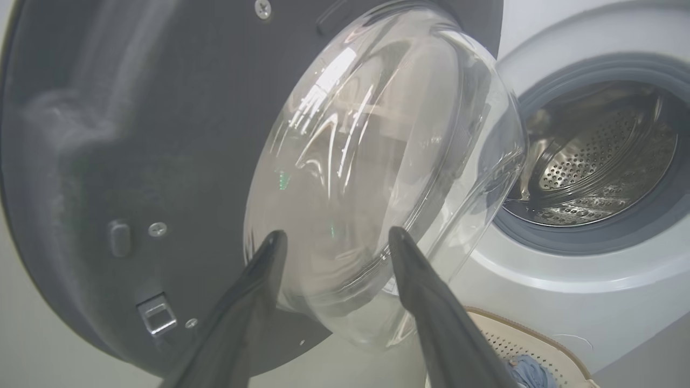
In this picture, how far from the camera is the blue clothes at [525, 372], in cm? I'd estimate 53.3 cm.
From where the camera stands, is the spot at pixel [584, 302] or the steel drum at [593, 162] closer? The spot at pixel [584, 302] is in front.
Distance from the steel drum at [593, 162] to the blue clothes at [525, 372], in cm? I get 55.0 cm.
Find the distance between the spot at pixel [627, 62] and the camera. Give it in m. Depth: 0.339 m.
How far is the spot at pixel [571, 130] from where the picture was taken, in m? Approximately 0.668 m.
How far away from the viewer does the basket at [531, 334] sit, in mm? 552 mm.
